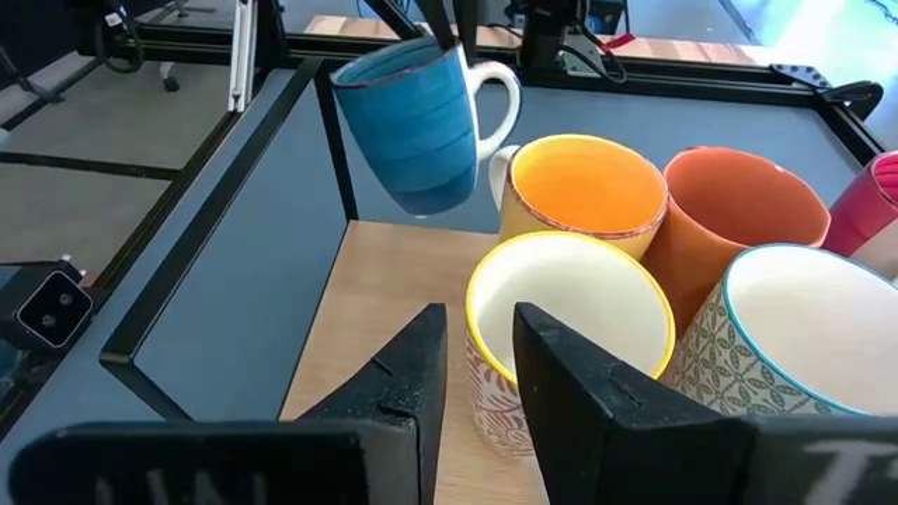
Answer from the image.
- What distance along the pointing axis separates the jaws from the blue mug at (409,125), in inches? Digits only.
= 7.3
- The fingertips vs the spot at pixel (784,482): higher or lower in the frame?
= higher
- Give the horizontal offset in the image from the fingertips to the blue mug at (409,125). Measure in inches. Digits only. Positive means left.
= +1.3
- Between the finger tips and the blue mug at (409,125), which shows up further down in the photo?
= the finger tips
